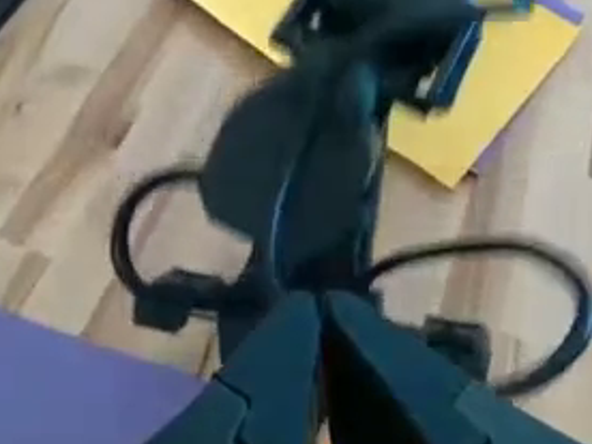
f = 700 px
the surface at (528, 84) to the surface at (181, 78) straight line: 0.30 m.
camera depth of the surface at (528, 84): 0.61 m.
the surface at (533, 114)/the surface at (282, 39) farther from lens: The surface at (533, 114).
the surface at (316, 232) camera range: 0.29 m.
